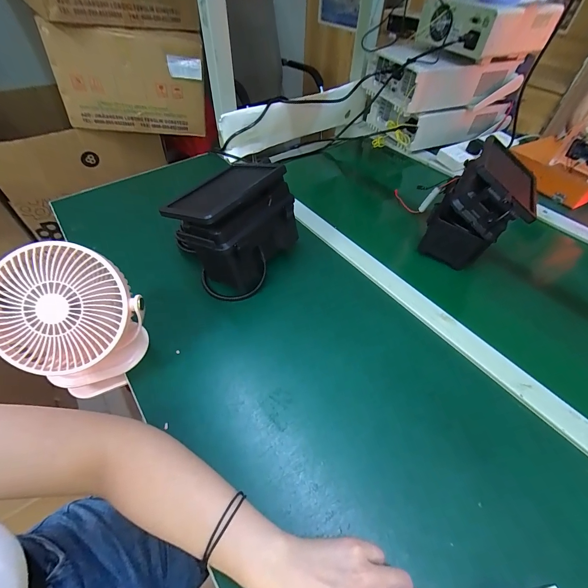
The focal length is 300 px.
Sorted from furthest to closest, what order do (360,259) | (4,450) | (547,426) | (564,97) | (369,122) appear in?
(564,97), (369,122), (360,259), (547,426), (4,450)

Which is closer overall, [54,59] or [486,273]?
[486,273]

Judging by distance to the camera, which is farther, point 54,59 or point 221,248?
point 54,59

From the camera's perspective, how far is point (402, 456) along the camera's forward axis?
36.3 centimetres

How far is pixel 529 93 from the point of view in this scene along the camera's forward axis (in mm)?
1712

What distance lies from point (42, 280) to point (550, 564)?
0.61 metres

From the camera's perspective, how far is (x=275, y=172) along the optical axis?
441 mm

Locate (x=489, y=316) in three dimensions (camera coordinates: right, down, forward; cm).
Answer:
(40.8, 4.7, 63.2)

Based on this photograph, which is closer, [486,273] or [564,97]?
[486,273]

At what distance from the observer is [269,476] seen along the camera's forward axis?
1.113ft

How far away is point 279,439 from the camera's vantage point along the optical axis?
0.36 m

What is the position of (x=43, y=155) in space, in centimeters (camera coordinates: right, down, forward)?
(-93.8, -51.8, 113.2)

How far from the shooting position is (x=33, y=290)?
13.34 inches

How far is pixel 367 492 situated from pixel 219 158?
782mm

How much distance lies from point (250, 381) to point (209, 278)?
20.6cm

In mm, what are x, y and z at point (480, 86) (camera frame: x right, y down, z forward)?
(466, -517, 754)

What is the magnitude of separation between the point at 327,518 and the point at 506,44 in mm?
995

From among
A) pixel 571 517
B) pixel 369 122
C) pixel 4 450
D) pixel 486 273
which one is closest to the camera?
pixel 4 450

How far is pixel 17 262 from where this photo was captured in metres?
0.34

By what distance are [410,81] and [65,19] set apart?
102.2cm

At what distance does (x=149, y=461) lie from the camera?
0.966 feet

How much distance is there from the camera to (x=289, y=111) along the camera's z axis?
769mm

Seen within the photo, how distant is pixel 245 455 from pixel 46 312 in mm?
279
